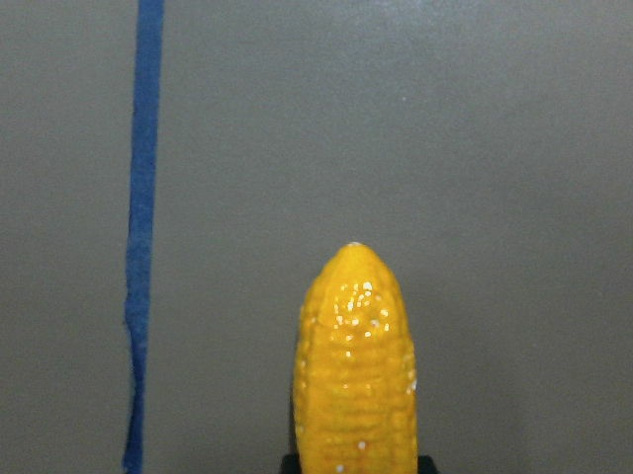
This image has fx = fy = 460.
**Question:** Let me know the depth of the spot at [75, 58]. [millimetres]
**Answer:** 174 millimetres

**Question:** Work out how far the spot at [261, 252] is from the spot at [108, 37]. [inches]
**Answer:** 4 inches

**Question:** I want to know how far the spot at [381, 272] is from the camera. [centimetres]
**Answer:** 14 centimetres

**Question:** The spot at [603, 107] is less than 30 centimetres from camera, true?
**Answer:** yes

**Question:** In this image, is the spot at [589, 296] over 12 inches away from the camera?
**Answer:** no

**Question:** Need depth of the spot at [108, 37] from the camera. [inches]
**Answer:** 7 inches

